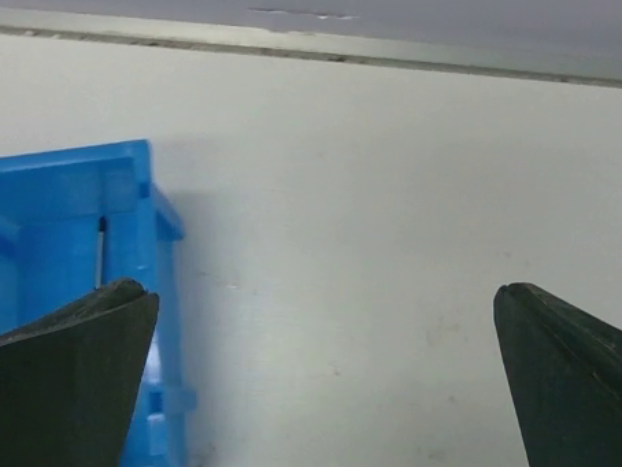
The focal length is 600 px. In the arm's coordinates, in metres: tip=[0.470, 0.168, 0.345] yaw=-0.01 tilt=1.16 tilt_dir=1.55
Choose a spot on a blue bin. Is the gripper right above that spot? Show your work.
Blue bin: at (50, 222)
Going straight down, the gripper lands at: (318, 359)
Error right in the image ≈ -0.223 m
Error up in the image ≈ 0.110 m
Image right, in the arm's axes = (cos(yaw), sin(yaw)) = (cos(-0.01), sin(-0.01)) = (1.000, -0.010)
Image up, in the arm's axes = (-sin(yaw), cos(yaw)) = (0.010, 1.000)
Move = error right · image right + error up · image up = -0.223 · (1.000, -0.010) + 0.110 · (0.010, 1.000) = (-0.222, 0.112) m
Goal = tip + move = (0.470, 0.168) + (-0.222, 0.112) = (0.248, 0.280) m
Length of the move = √((-0.222)² + 0.112²) = 0.249 m
Lined up (within 0.02 m)? 0.249 ≥ 0.02, so no
